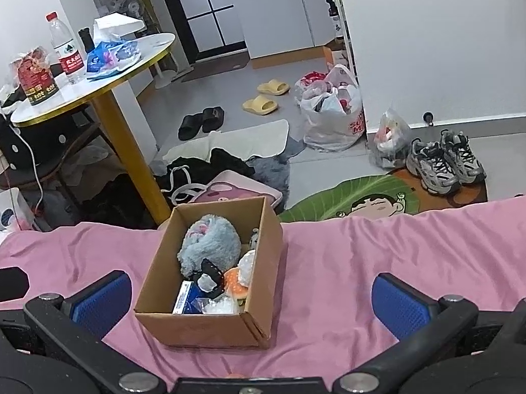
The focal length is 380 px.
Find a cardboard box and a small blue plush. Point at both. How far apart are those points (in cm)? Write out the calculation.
Cardboard box: pixel (249, 327), depth ≈ 41.0 cm
Small blue plush: pixel (212, 239), depth ≈ 53.4 cm
Gap in the image plane ≈ 10.0 cm
Depth gap = 53.4 - 41.0 = 12.4 cm
Straight-line distance = √(gap in the image plane² + depth gap²) = √(10.0² + 12.4²) = 15.9 cm
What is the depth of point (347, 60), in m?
1.75
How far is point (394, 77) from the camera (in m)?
1.32
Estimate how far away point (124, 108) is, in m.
1.83
